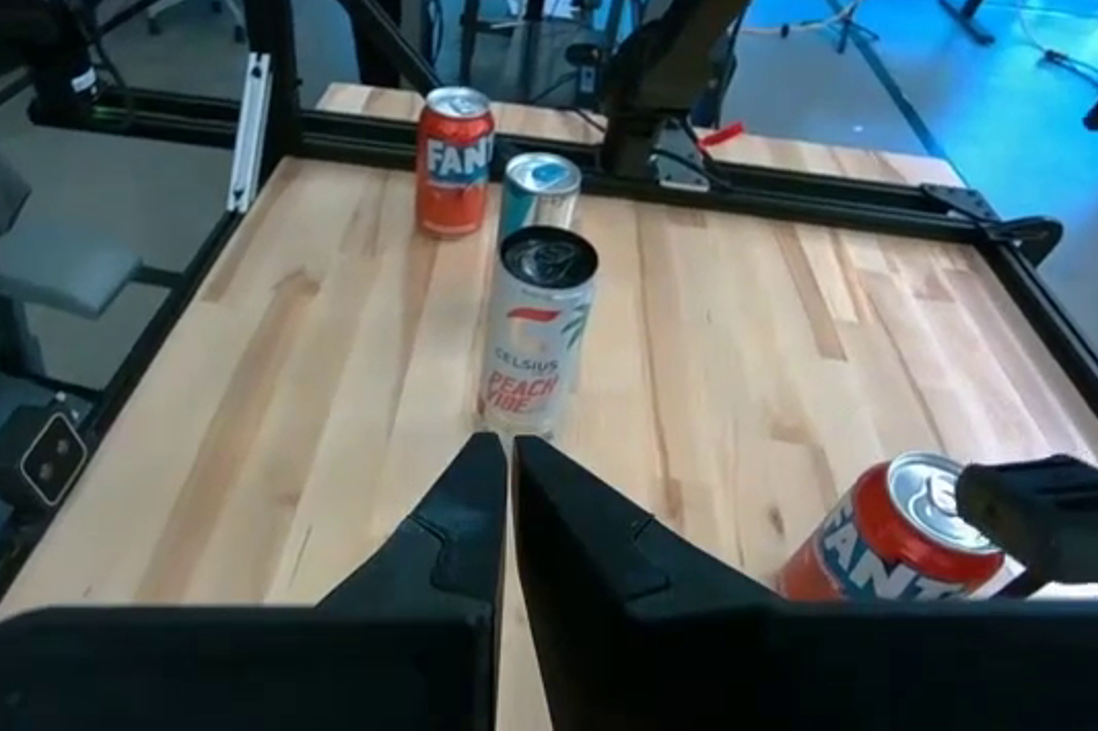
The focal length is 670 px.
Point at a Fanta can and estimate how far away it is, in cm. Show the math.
Pixel: (456, 132)
Opposite edges: (451, 238), (458, 88)
Apparent span = sqrt((458 - 451)**2 + (238 - 88)**2) = 150 px
True span ~ 12.9 cm
Distance from the camera = focal length * true span / apparent span = 670 * 12.9 / 150 = 57.6 cm
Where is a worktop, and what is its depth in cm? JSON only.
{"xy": [318, 381], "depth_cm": 49.2}
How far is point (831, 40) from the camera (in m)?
3.532
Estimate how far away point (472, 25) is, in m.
2.910
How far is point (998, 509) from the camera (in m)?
0.212
